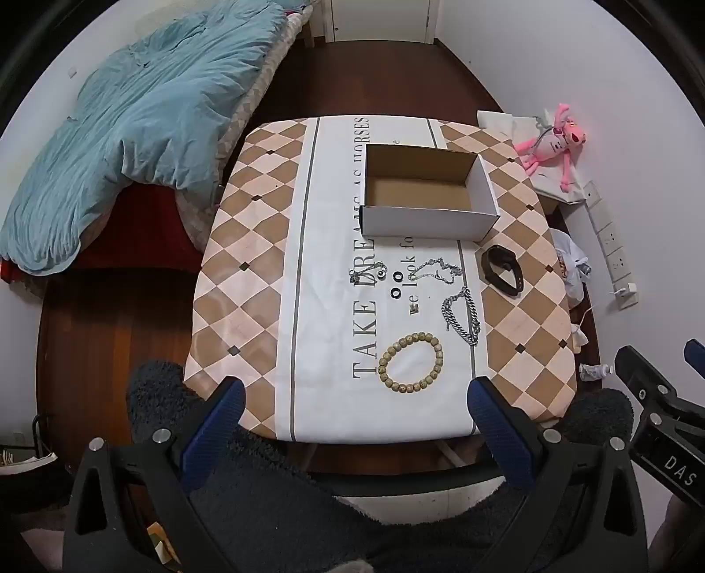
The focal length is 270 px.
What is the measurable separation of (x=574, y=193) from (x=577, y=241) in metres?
0.18

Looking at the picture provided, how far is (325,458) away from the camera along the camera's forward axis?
0.65 metres

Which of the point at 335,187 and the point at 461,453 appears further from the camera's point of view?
the point at 461,453

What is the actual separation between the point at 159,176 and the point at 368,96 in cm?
125.7

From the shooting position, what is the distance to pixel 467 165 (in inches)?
14.13

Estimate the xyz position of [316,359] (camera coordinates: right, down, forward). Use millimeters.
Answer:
(-46, 72, 322)

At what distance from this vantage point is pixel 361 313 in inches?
13.30

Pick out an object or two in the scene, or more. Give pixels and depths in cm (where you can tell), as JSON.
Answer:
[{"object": "checkered table", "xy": [247, 247], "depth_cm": 37.2}, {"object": "heavy silver chain bracelet", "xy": [463, 315]}, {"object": "beige bead bracelet", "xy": [411, 362]}, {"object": "black watch band", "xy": [502, 267]}, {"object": "blue duvet", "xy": [132, 128]}, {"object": "empty white cardboard box", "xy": [430, 190], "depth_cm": 39.3}]

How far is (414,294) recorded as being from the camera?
344mm

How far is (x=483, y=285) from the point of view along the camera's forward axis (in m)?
0.34

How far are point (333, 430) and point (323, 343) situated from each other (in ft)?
0.35

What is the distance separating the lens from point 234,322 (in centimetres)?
33.7

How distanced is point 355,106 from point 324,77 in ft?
1.45

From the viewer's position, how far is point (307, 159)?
16.76 inches

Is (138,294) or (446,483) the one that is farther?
(138,294)

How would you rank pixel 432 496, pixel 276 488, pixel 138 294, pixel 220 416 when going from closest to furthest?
pixel 220 416 → pixel 276 488 → pixel 432 496 → pixel 138 294

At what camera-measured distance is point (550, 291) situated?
1.108 ft

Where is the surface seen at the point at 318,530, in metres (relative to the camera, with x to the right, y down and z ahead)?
(-0.038, 0.249, 0.212)
